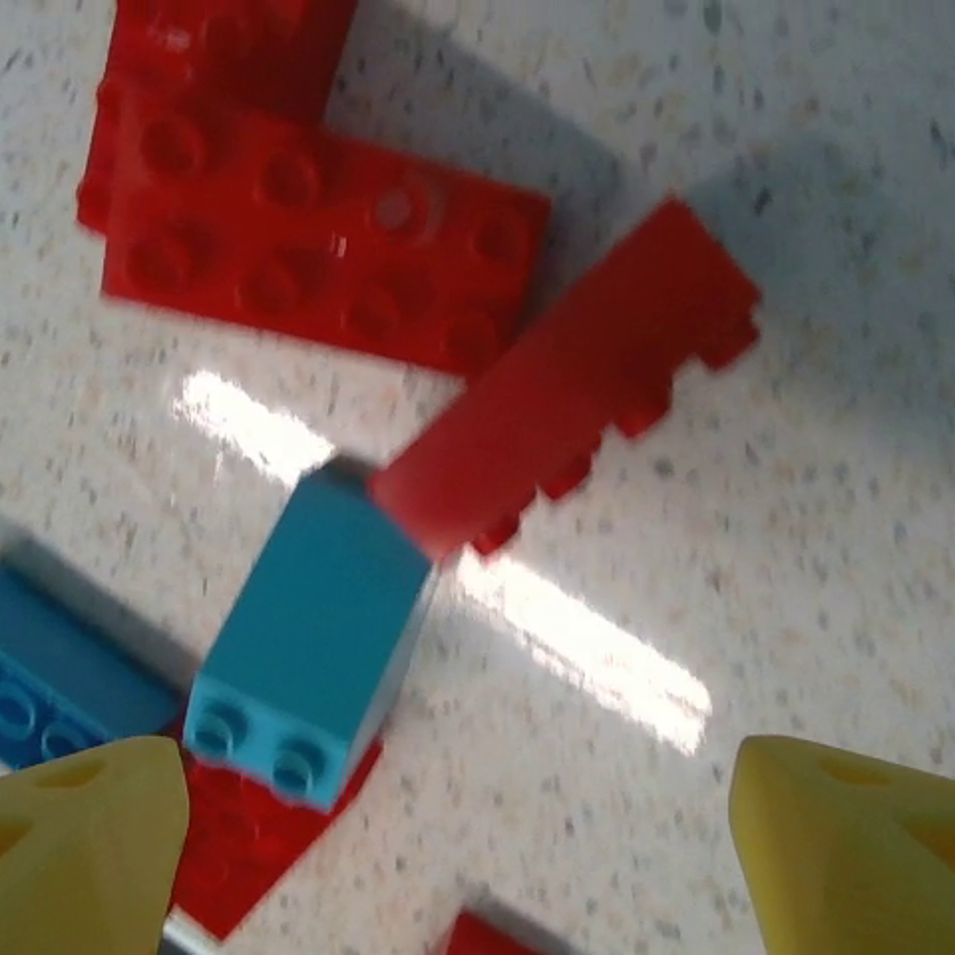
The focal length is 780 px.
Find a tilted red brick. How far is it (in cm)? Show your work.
Position in the image: (573, 396)
Edge pixels: (415, 542), (728, 253)
Apparent size = √((728 − 415)² + (542 − 253)²) = 426 px
Real size ≈ 6.3 cm
Distance = focal length × real size ÷ apparent size = 780 × 6.3 ÷ 426 = 11.5 cm
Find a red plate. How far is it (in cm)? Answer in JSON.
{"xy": [265, 844], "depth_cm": 17.3}
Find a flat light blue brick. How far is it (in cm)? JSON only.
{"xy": [14, 669], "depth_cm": 17.6}
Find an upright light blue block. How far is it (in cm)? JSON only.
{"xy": [301, 637], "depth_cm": 14.2}
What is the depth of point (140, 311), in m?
0.165
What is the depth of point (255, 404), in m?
0.164
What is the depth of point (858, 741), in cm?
15.1
